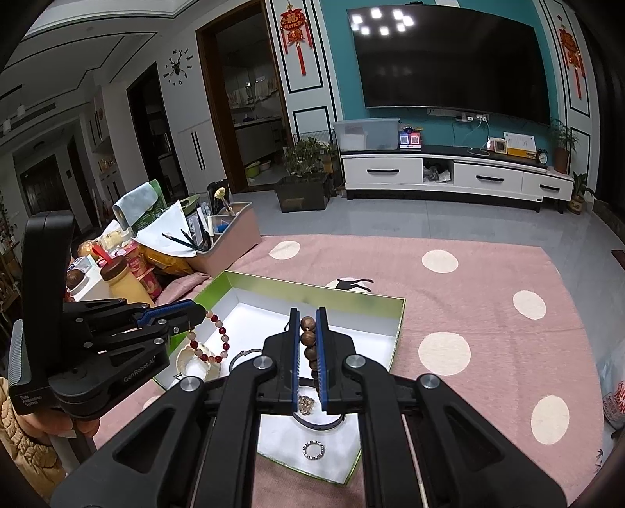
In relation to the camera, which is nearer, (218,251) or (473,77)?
(218,251)

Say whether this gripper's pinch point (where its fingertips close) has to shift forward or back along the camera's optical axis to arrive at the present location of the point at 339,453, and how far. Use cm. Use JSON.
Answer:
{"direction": "forward", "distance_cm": 4.8}

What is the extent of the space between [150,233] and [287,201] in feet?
4.593

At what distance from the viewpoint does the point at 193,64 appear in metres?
1.829

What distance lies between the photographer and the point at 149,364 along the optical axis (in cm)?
11.0

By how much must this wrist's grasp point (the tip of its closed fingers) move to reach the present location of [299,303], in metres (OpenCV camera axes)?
(-0.014, 0.033, 0.201)

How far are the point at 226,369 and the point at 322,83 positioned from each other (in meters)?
2.093

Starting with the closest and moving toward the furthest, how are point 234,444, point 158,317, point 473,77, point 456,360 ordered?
point 234,444, point 158,317, point 456,360, point 473,77

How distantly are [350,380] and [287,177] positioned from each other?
200.8 centimetres

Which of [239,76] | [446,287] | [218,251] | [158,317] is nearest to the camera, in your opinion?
[158,317]

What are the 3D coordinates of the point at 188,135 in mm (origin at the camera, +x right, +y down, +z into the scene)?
(-1460, -1438, 2403)

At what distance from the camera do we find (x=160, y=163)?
10.833ft

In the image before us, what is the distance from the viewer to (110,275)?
12.44 inches

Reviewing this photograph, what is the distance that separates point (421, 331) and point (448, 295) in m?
0.088

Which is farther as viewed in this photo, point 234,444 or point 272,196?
point 272,196

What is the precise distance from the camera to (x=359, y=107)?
1.686 metres

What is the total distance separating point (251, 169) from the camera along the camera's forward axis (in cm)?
309.9

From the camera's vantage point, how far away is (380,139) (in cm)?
150.7

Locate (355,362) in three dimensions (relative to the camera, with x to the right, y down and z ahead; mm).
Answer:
(16, 37, 77)

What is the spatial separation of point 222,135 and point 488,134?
2.625 metres

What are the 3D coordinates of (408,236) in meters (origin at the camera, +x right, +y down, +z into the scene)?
(0.576, -0.103, 1.308)

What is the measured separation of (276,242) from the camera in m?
0.568

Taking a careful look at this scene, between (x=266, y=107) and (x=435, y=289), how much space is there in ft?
13.837

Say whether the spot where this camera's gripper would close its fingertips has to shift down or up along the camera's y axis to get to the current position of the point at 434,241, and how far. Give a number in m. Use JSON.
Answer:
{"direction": "up", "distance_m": 0.063}

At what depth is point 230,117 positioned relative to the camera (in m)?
2.388

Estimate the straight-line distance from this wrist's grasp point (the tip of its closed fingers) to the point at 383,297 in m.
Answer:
0.157
